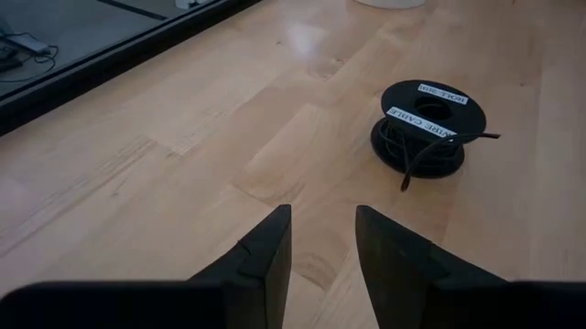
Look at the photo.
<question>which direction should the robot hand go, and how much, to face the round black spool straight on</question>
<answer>right by 7.7 centimetres; up by 2.0 centimetres</answer>
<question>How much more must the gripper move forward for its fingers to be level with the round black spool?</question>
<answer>approximately 8.8 centimetres</answer>
